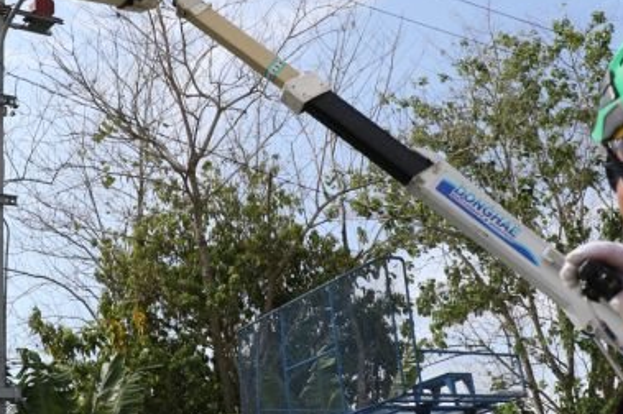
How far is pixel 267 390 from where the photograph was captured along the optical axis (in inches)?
524

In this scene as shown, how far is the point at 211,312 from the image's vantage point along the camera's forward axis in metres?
22.1

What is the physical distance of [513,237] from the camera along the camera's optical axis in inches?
366

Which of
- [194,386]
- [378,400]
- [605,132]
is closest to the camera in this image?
[605,132]

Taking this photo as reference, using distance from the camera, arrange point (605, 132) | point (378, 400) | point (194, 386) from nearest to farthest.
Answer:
point (605, 132)
point (378, 400)
point (194, 386)

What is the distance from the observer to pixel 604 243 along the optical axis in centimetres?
260

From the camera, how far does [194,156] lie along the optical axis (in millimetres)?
21972

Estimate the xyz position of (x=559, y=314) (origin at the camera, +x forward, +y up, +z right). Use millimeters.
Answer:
(21918, -2100, 4834)

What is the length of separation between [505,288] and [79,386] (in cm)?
950

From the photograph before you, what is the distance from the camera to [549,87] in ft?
76.1

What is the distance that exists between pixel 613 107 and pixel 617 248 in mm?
870

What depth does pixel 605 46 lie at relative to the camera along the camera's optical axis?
2323cm

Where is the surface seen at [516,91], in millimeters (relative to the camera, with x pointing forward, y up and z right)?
(23270, 2402, 4253)

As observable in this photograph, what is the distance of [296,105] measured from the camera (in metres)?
9.61

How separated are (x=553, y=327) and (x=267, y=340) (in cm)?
1109

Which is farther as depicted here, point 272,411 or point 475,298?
point 475,298

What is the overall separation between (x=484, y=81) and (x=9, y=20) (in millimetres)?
14540

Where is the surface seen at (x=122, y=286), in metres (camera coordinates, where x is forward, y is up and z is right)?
(22.93, -1.65, -3.90)

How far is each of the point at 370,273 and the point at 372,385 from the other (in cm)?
118

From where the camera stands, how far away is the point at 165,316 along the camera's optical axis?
75.3ft

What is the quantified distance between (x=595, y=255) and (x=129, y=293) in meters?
20.7

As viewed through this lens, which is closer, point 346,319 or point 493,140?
point 346,319

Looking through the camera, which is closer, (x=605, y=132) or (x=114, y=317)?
(x=605, y=132)
